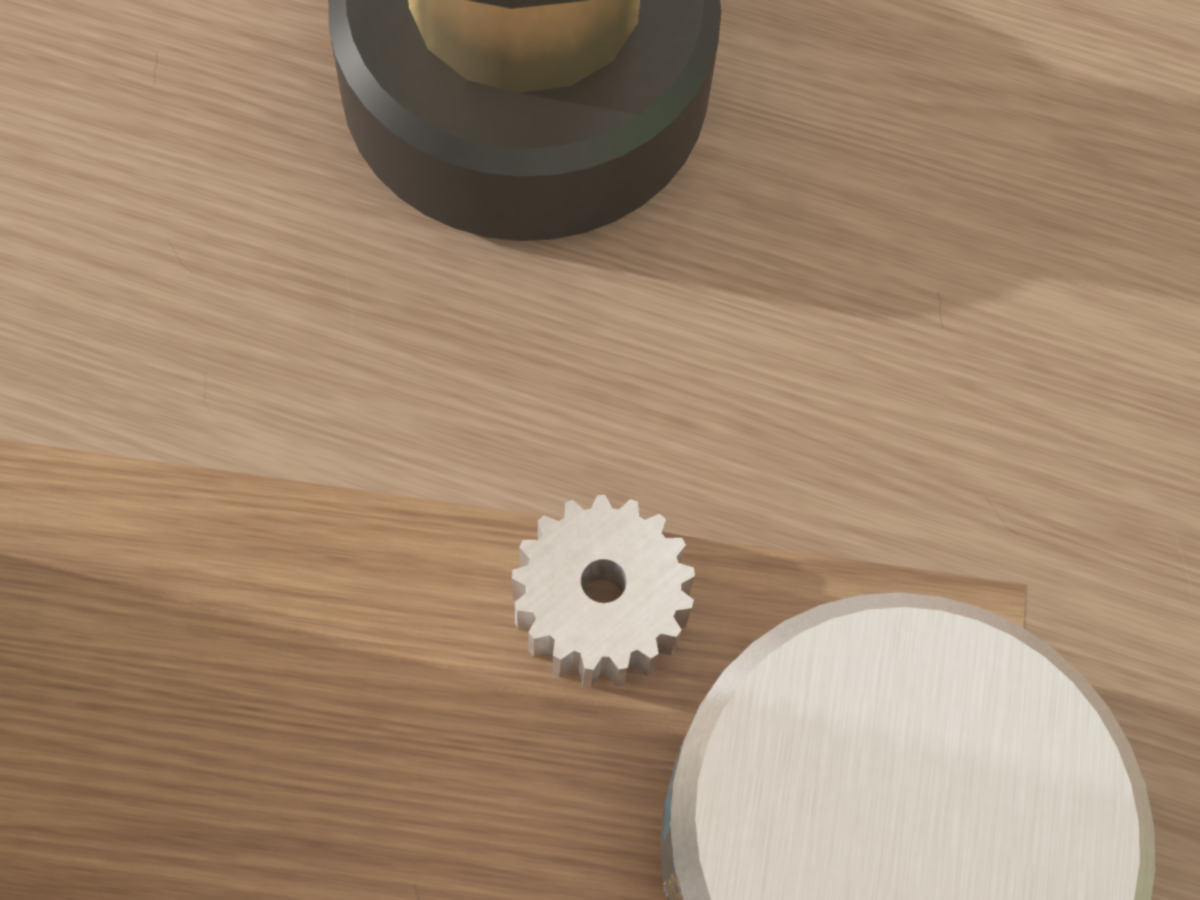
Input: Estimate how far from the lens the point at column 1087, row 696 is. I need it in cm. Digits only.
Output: 32.2
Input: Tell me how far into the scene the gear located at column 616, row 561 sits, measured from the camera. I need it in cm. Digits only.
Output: 35.0
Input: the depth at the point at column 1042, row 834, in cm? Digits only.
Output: 31.2
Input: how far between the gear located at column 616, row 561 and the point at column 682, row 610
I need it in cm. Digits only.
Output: 1.6
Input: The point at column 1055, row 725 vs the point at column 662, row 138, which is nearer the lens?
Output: point at column 1055, row 725
